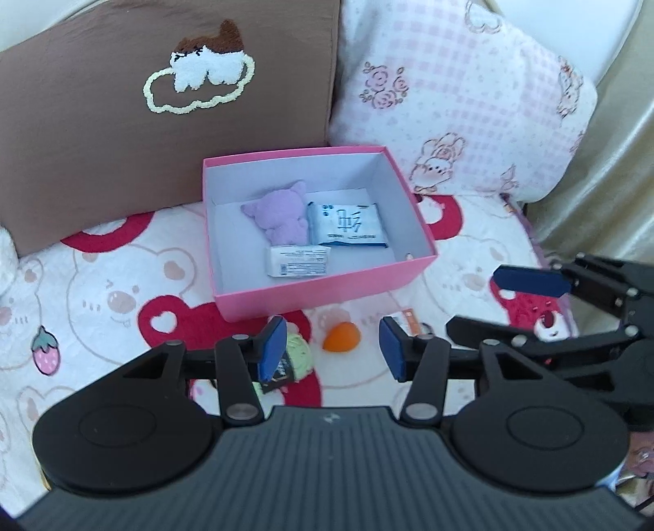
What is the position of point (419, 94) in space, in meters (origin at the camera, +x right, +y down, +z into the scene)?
(0.139, -0.244, 0.414)

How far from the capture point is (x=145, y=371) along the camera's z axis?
0.243ft

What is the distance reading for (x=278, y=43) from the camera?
0.320m

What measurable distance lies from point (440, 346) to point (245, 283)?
36.5 cm

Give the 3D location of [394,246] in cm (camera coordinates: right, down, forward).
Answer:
(10.6, -1.0, 49.3)

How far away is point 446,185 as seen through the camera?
58.0 cm

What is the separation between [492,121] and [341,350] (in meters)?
0.481

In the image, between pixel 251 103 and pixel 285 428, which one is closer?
pixel 285 428

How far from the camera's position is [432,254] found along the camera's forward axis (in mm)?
395

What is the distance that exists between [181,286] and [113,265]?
126 mm

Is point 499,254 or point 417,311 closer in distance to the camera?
point 417,311

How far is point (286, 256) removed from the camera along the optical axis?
426 millimetres

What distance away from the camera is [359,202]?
21.20 inches

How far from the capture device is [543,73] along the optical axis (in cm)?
39.0

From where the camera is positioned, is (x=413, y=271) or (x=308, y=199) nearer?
(x=413, y=271)

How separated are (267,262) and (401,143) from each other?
0.292m

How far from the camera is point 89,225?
1.296 feet
